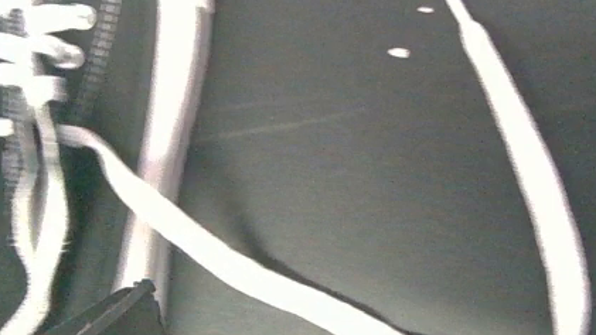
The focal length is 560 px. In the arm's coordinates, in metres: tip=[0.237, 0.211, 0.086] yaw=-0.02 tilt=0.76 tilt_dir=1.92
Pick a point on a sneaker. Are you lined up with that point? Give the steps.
Sneaker: at (101, 2)
Where the gripper would land, going straight down: (471, 292)
Error right in the picture ≈ -0.126 m
Error up in the picture ≈ 0.102 m
Picture right, in the arm's axes = (cos(yaw), sin(yaw)) = (cos(-0.02), sin(-0.02)) = (1.000, -0.020)
Picture up, in the arm's axes = (-sin(yaw), cos(yaw)) = (0.020, 1.000)
Move = error right * picture right + error up * picture up = -0.126 * (1.000, -0.020) + 0.102 * (0.020, 1.000) = (-0.124, 0.105) m
New position = tip + move = (0.237, 0.211) + (-0.124, 0.105) = (0.113, 0.316) m
Length of the move = sqrt((-0.124)^2 + 0.105^2) = 0.162 m
Lined up (within 0.02 m)? 0.162 >= 0.02, so no
